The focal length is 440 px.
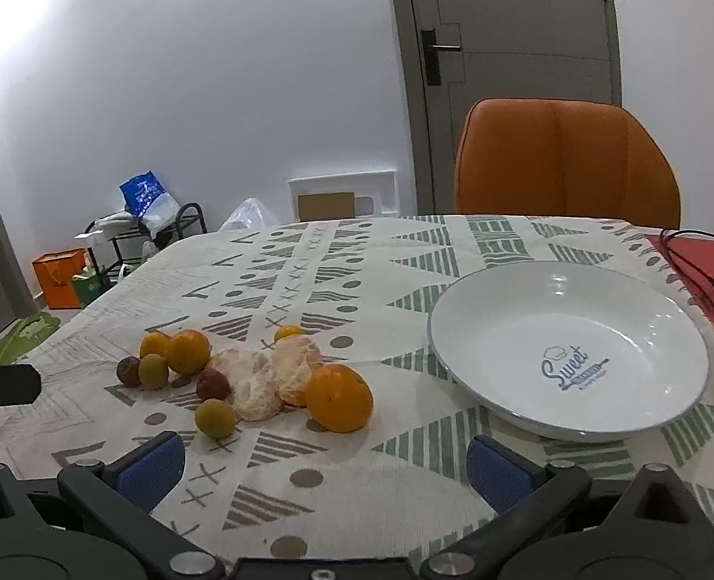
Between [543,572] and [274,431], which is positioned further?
[274,431]

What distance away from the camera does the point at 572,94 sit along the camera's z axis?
58.10 inches

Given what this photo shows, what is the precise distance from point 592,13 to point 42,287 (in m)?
3.189

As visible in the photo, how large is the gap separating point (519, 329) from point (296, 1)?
1.709 meters

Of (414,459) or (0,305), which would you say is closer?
(414,459)

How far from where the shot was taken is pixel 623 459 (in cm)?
21.1

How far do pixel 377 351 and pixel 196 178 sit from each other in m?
1.848

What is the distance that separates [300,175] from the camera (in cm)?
184.4

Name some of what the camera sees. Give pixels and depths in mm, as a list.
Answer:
- fruit [252,375]: 304 mm
- plate [568,355]: 298 mm

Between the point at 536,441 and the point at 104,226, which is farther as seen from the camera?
the point at 104,226

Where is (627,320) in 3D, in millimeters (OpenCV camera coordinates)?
(216, 19, 304)

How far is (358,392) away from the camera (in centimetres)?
25.7

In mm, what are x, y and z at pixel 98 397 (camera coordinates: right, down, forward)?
(-215, 87, 315)

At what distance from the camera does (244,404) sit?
0.285 meters

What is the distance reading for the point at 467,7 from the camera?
1406mm

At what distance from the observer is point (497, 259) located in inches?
17.75

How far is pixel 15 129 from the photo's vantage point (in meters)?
1.898

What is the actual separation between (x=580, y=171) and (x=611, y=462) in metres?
0.715
